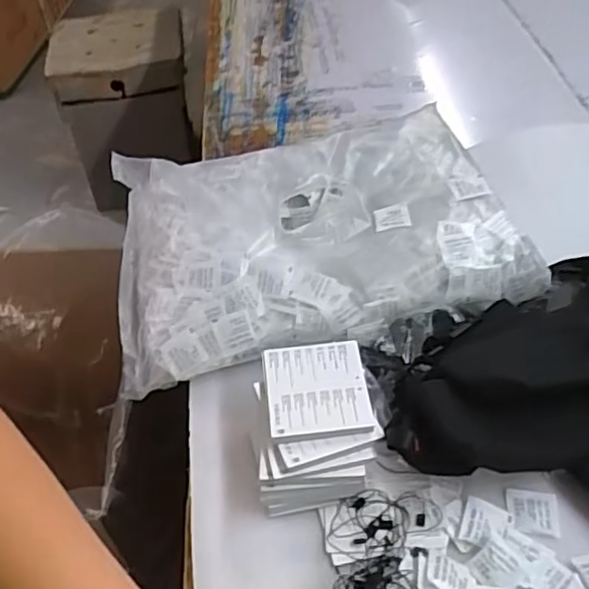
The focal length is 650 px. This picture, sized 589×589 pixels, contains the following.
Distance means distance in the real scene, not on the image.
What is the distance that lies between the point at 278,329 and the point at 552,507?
0.30 meters

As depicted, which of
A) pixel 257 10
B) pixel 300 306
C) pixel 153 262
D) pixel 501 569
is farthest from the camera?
pixel 257 10

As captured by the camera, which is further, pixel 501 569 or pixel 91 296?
pixel 91 296

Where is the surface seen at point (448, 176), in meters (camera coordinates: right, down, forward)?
(0.189, -0.146, 0.816)

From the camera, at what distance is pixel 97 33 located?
223.3cm

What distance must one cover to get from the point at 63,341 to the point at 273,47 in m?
0.72

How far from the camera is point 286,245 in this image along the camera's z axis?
736mm

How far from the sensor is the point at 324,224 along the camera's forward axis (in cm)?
75.6

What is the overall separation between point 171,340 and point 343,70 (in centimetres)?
77.2

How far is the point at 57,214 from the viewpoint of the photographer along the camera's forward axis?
1.17 m

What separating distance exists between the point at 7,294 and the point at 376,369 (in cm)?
77.0

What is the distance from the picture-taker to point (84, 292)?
115.4cm

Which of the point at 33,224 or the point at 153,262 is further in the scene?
the point at 33,224

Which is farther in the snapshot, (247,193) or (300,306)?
(247,193)

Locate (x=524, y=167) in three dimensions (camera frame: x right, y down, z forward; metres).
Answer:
(0.374, -0.207, 1.082)

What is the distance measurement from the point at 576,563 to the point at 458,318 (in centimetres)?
25.4

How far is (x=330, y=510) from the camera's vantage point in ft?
1.88

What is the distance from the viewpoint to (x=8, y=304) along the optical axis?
3.741 ft

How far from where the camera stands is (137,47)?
6.970ft

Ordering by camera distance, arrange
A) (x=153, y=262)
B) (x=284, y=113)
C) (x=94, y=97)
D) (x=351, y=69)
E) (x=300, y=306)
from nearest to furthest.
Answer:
(x=300, y=306) < (x=153, y=262) < (x=284, y=113) < (x=351, y=69) < (x=94, y=97)

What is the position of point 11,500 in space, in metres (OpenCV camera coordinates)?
(-0.142, 0.103, 0.319)

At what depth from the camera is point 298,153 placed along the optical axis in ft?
2.84

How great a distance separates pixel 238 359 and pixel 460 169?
37.8 cm
